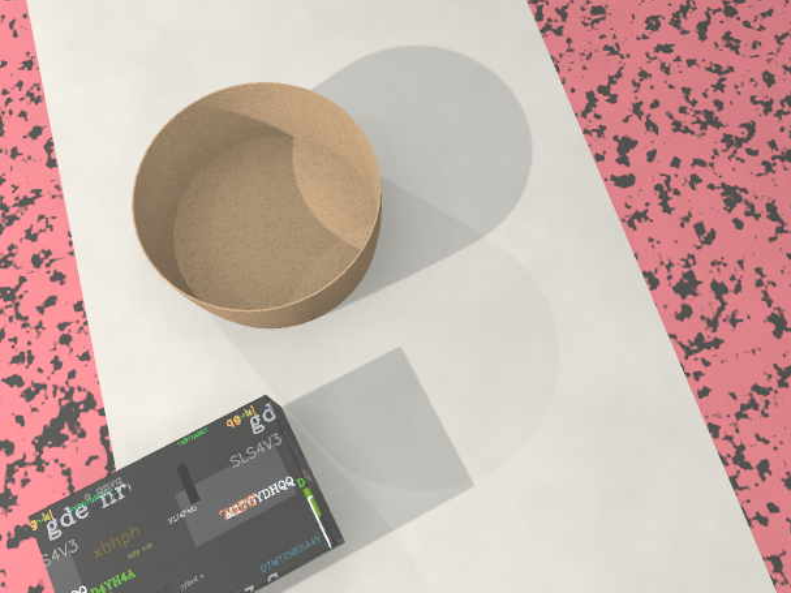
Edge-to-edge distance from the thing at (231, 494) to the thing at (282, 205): 4.5 cm
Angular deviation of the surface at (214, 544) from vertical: 90°
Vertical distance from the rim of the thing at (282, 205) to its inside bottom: 5.9 cm
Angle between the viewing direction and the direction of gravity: 16°
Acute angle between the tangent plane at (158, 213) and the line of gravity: 6°
